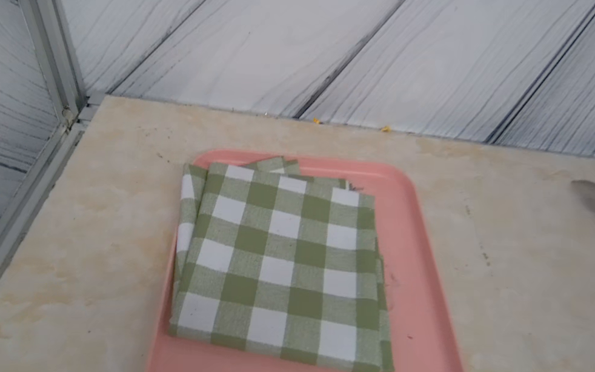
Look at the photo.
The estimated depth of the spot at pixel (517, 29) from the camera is 45.2 cm.
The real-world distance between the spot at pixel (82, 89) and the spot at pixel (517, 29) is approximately 47.7 cm.
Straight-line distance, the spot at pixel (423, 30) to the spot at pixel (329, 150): 14.5 cm.
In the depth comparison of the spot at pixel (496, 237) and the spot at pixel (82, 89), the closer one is the spot at pixel (496, 237).
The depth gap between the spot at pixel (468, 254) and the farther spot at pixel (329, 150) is 6.9 cm.
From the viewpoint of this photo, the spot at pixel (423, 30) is 44.8 cm away.
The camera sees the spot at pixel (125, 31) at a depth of 43.4 cm.
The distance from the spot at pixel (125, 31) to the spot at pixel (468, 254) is 40.4 cm.
